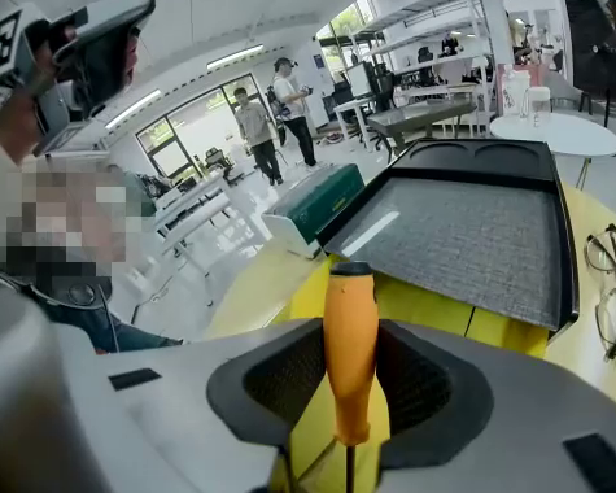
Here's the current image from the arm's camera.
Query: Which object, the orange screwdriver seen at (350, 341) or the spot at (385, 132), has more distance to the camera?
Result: the spot at (385, 132)
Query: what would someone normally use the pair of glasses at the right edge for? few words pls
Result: seeing more clearly
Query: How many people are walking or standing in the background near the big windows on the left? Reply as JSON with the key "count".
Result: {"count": 2}
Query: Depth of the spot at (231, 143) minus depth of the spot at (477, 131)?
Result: 12.7 ft
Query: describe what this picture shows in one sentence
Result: A gripper's view of an orange-handled tool held between dark jaws, with a black-rimmed grey tray and a green and white box on a table behind it, in a bright workshop-like room with people in the background.
